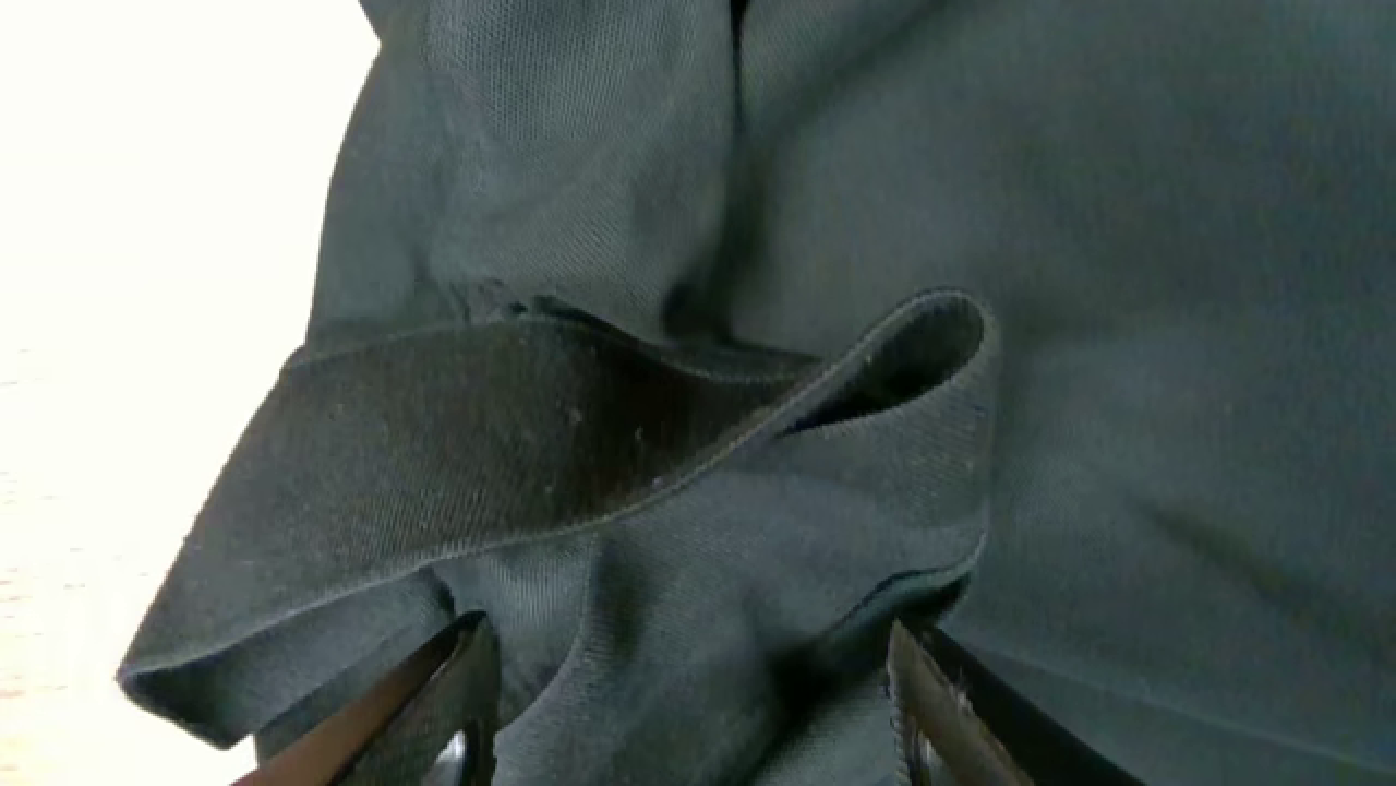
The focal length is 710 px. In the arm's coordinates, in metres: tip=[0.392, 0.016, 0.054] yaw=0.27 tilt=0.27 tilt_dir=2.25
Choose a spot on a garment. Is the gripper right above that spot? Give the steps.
Garment: at (856, 302)
Going straight down, the gripper lands at: (726, 489)
Error right in the image ≈ 0.026 m
Error up in the image ≈ 0.042 m
Image right, in the arm's axes = (cos(yaw), sin(yaw)) = (cos(0.27), sin(0.27)) = (0.964, 0.267)
Image up, in the arm's axes = (-sin(yaw), cos(yaw)) = (-0.267, 0.964)
Move = error right × image right + error up × image up = 0.026 × (0.964, 0.267) + 0.042 × (-0.267, 0.964) = (0.014, 0.047) m
Goal = tip + move = (0.392, 0.016) + (0.014, 0.047) = (0.406, 0.063) m
Length of the move = √(0.014² + 0.047²) = 0.049 m
Lined up (within 0.02 m)? 0.049 ≥ 0.02, so no
